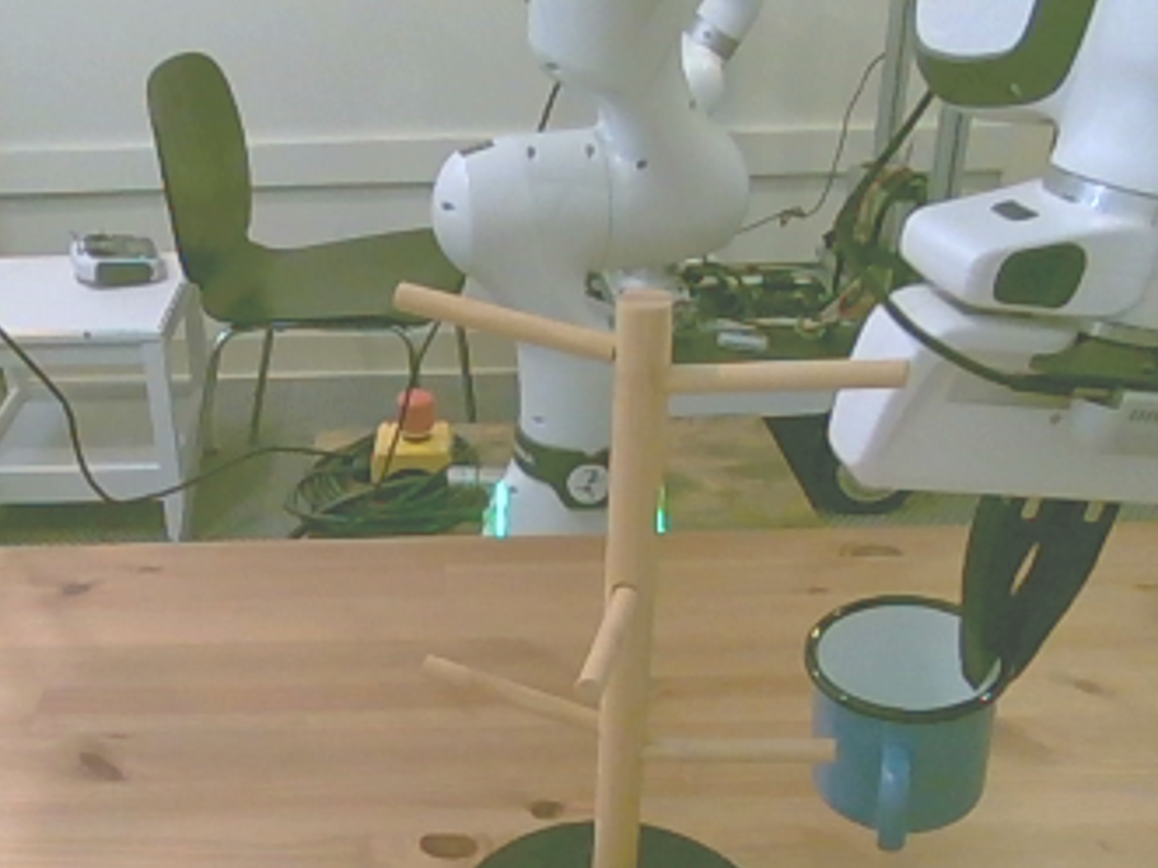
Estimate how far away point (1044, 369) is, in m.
0.53
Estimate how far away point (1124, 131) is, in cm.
48.1
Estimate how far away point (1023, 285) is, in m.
0.49
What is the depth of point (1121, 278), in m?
0.49
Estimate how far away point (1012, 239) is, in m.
0.49
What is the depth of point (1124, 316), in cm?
49.6
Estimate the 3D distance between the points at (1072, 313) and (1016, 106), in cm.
9.5
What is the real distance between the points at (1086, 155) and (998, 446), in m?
0.11
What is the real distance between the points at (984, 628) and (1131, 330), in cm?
14.2
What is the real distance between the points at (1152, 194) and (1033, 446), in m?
0.10
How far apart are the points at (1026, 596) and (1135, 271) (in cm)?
15.7
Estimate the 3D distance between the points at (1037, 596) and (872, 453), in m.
0.12
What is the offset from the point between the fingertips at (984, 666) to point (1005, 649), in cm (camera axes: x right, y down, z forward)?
0.4, -0.8, -1.1
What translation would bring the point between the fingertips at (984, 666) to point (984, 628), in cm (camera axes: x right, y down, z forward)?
-1.1, -1.7, -2.4
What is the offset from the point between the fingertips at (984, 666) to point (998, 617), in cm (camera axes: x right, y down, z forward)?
-0.6, -2.2, -2.7
